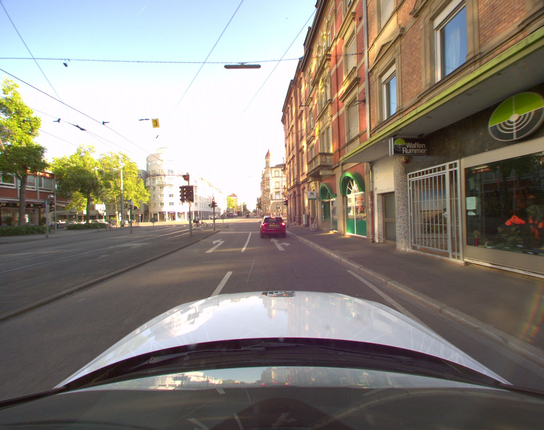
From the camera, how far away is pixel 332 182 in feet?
45.2

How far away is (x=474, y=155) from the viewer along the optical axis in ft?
15.8

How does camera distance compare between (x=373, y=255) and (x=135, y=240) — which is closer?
(x=373, y=255)

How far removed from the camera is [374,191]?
30.5 feet

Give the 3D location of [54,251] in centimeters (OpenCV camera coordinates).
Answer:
(-989, 168, 908)

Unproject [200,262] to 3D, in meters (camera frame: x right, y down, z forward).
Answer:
(-2.45, 1.56, 6.58)

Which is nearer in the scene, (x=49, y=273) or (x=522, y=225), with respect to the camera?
(x=522, y=225)

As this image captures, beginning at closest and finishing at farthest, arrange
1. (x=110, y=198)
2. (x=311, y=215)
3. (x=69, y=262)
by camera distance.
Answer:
(x=69, y=262) → (x=311, y=215) → (x=110, y=198)

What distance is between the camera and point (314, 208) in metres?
19.2

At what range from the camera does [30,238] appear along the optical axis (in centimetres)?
1800

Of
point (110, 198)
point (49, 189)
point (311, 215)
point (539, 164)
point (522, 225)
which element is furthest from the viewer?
point (110, 198)

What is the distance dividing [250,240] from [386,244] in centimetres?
704

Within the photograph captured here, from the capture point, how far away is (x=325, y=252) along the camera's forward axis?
26.1 ft

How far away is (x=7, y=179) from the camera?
19724mm

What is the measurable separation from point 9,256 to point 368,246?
1453cm

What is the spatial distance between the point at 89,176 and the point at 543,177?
42.2 metres

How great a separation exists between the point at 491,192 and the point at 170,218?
258ft

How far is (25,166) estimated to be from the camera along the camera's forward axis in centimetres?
2154

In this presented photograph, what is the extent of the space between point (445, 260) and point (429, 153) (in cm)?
309

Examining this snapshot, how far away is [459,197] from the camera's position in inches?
207

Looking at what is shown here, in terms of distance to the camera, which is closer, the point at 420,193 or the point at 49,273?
the point at 49,273

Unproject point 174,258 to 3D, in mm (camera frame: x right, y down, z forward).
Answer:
(-3618, 1569, 7281)

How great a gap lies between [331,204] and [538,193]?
10016 millimetres
